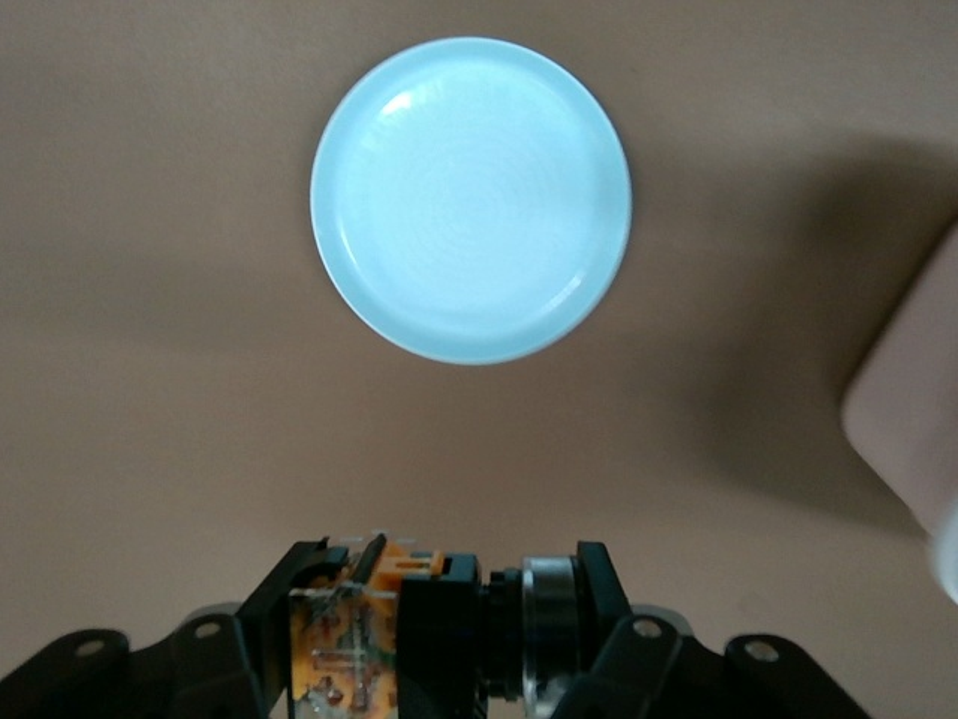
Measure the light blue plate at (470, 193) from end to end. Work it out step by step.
Actual size ≈ 18.7 cm
Endpoints: (471, 38), (471, 363)
Size in the image = 363 − 38 = 325 px
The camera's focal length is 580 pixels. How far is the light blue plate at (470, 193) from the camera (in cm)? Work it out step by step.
Distance = focal length × actual size ÷ size in the image = 580 × 18.7 ÷ 325 = 33.4 cm
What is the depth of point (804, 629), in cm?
50.0
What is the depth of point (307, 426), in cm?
41.7
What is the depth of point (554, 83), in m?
0.315
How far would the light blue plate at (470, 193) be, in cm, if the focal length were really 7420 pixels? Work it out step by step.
Distance = focal length × actual size ÷ size in the image = 7420 × 18.7 ÷ 325 = 426.9 cm
